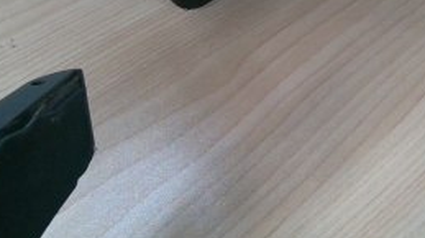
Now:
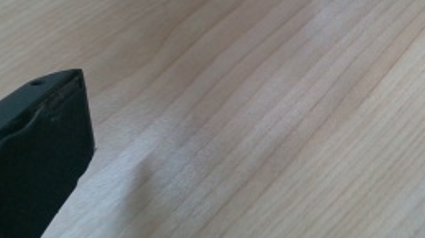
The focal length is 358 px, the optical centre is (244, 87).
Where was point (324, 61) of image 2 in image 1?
[365, 91]
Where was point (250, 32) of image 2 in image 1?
[306, 63]
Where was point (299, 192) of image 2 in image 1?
[343, 193]
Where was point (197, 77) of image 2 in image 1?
[265, 97]
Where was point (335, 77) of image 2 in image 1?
[374, 104]
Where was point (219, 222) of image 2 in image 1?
[281, 210]
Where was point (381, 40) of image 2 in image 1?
[413, 76]
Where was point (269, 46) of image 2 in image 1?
[322, 76]
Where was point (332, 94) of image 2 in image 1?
[371, 117]
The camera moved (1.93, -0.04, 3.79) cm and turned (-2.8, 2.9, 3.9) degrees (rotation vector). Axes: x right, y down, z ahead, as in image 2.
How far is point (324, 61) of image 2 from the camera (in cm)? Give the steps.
Same point in image 1: (365, 91)
Lens distortion: small
Without the rotation = (365, 91) rotated by (2.8, -2.9, -3.9) degrees = (345, 66)
Shift in x = 345 − 324 = 21 px
Pixels from centre = 345 − 244 = 101 px
Depth = (focal length × move right − pixels from centre × move ahead) ÷ shift = (358 × 1.93 − 101 × 3.79) ÷ 21 = (690.94 − 382.79) ÷ 21 = 308.15 ÷ 21 = 14.7 cm
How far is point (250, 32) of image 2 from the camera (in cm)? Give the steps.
Same point in image 1: (306, 63)
Lens distortion: small
Without the rotation = (306, 63) rotated by (2.8, -2.9, -3.9) degrees = (285, 42)
Shift in x = 285 − 250 = 35 px
Pixels from centre = 285 − 244 = 41 px
Depth = (focal length × move right − pixels from centre × move ahead) ÷ shift = (358 × 1.93 − 41 × 3.79) ÷ 35 = (690.94 − 155.39) ÷ 35 = 535.55 ÷ 35 = 15.3 cm
